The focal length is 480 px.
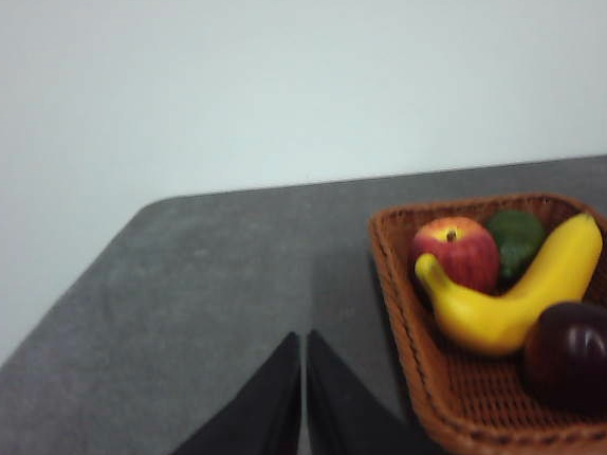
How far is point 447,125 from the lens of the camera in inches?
27.92

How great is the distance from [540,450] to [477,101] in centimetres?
57.7

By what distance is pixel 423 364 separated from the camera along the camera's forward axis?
266mm

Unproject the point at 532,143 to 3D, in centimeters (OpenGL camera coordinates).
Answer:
(34.4, 12.6, -72.5)

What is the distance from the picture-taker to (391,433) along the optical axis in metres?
0.077

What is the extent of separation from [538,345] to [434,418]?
0.096 m

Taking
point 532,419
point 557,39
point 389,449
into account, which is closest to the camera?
point 389,449

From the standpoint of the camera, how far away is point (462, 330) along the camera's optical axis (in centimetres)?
30.6

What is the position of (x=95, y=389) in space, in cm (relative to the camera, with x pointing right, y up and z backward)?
(-15.7, -12.3, -36.5)

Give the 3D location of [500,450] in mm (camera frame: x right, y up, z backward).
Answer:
(88, -100, -216)

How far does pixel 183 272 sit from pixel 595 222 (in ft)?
1.295

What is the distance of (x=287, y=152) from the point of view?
0.723 metres

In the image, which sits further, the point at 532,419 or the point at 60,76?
the point at 60,76

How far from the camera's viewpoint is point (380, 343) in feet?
1.250

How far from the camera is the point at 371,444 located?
7.4 centimetres

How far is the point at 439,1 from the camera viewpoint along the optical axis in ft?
2.099

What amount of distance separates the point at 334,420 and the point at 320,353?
27mm

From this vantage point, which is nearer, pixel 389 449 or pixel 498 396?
pixel 389 449

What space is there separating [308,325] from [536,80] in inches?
20.34

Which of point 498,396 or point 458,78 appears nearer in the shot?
point 498,396

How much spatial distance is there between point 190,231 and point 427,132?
37.2cm

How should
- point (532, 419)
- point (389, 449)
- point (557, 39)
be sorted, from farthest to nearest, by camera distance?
point (557, 39) → point (532, 419) → point (389, 449)

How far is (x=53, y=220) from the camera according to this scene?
76.1 centimetres
